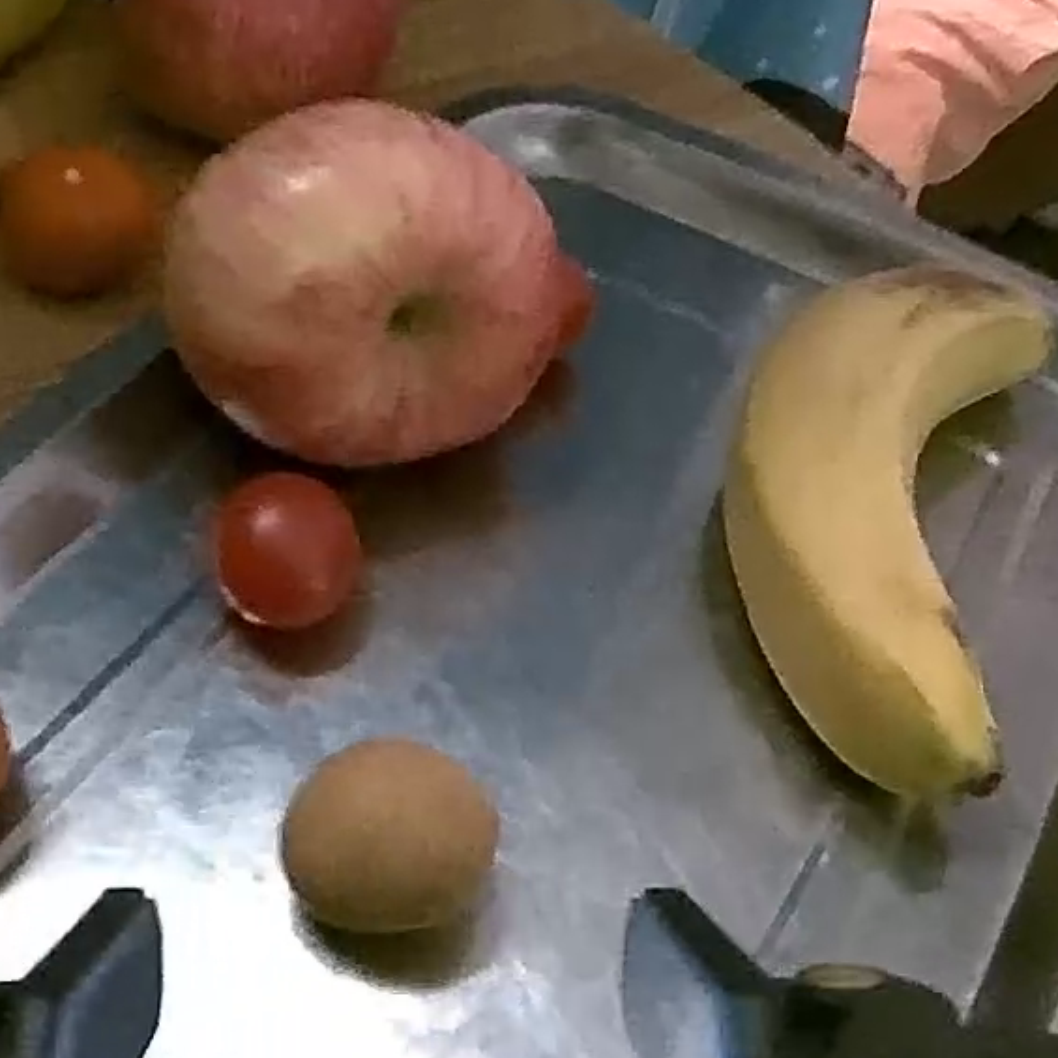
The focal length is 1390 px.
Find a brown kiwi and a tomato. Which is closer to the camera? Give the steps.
Brown kiwi: pixel (390, 836), depth ≈ 17.7 cm
Tomato: pixel (287, 551), depth ≈ 21.4 cm
Comparison: 17.7 < 21.4
Closer to the camera: brown kiwi
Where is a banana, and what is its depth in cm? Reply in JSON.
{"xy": [867, 532], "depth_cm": 21.0}
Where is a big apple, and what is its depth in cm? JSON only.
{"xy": [371, 283], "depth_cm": 21.0}
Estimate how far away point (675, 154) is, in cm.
31.0
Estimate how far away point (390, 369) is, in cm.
21.9
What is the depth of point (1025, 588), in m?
0.239
